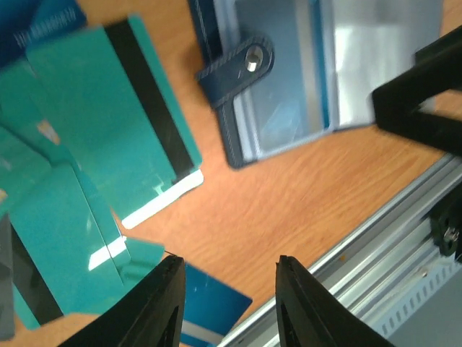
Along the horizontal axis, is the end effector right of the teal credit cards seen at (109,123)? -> yes
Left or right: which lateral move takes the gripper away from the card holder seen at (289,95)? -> left
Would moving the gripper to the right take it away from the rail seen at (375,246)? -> no
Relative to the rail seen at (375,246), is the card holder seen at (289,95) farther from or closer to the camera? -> closer
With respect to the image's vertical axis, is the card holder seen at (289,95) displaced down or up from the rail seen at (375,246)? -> up
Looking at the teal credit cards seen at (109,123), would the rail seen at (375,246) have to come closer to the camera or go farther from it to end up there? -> closer
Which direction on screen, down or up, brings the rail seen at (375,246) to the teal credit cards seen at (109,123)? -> up
